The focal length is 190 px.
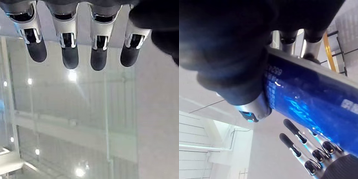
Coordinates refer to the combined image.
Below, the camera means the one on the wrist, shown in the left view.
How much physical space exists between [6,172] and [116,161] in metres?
0.494

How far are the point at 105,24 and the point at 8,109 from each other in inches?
15.64

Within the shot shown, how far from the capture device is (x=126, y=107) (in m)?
0.876

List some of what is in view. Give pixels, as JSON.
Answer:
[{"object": "mirror", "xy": [63, 146]}]

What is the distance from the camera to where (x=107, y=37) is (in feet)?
0.597

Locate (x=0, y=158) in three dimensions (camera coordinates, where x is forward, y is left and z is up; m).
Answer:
(0.462, 0.202, -0.157)

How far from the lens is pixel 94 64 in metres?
0.221

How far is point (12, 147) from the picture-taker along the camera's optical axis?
1.624 feet

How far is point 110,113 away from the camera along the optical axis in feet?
2.723

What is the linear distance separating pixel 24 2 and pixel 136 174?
95.5cm

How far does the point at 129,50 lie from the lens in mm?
174

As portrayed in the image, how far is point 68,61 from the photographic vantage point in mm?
203

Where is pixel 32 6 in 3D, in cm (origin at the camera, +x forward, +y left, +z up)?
(9.5, 2.6, 3.8)

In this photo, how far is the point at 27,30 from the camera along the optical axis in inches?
4.63
